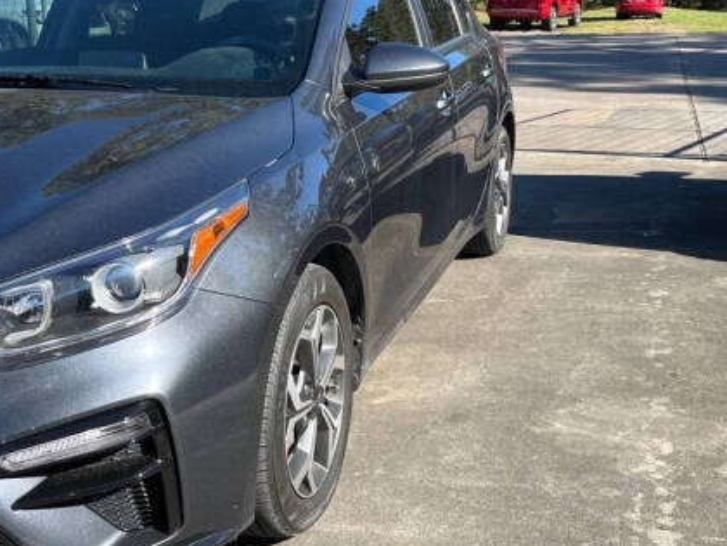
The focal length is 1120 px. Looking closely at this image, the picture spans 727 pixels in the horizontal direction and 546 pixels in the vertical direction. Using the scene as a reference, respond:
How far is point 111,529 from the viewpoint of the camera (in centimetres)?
233

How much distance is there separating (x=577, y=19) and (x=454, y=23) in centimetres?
3149

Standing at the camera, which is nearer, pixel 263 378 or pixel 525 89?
pixel 263 378

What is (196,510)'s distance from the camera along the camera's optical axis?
8.04ft

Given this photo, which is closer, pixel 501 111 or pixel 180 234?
pixel 180 234

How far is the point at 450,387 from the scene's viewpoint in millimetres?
4141

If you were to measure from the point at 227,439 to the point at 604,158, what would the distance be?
7057mm

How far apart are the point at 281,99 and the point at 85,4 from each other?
3.57 feet

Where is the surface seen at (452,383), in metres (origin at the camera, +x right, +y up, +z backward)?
(0.33, -0.41, -4.18)

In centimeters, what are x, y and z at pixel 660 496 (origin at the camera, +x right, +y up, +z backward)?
(86, -65, -324)

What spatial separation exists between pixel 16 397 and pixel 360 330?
1.36 meters

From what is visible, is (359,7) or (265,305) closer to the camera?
(265,305)

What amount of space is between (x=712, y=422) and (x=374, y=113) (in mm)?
1544

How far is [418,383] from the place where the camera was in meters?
4.19

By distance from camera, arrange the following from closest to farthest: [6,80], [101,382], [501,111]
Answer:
[101,382]
[6,80]
[501,111]

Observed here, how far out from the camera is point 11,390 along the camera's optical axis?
219cm

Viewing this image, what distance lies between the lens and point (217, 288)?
8.14ft

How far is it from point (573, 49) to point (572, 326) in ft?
60.9

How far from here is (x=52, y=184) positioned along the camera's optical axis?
2.58 m

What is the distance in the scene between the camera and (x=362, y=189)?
3.27 meters

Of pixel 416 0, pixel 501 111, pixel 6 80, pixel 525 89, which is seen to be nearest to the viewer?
pixel 6 80

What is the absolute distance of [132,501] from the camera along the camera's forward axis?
2369mm

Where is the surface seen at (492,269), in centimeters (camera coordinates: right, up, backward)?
(67, 2, -577)
